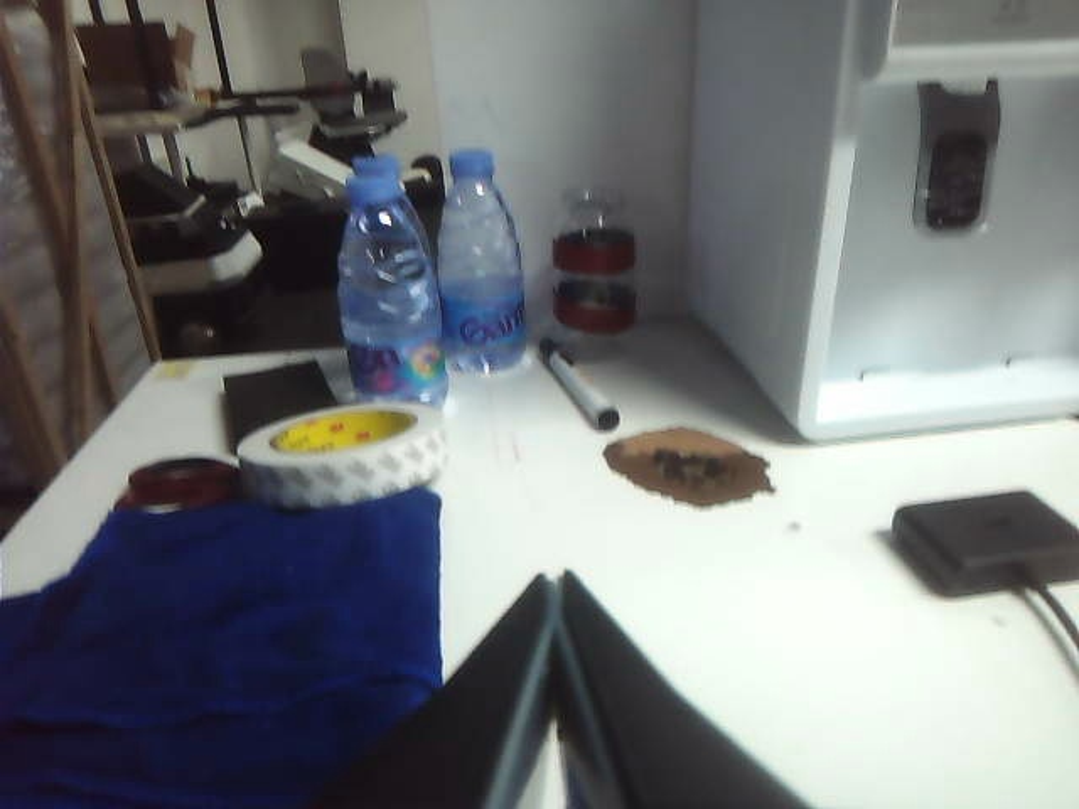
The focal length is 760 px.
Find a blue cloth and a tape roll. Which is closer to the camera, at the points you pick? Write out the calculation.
Blue cloth: pixel (220, 639), depth ≈ 32.5 cm
Tape roll: pixel (343, 452), depth ≈ 39.7 cm
Compare the depths: 32.5 < 39.7
Answer: blue cloth
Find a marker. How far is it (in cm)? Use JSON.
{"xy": [579, 383], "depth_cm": 53.1}
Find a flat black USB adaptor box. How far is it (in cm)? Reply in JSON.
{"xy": [988, 540], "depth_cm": 34.5}
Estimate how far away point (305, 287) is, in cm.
337.8
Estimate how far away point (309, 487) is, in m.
0.391
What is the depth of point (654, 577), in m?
0.364
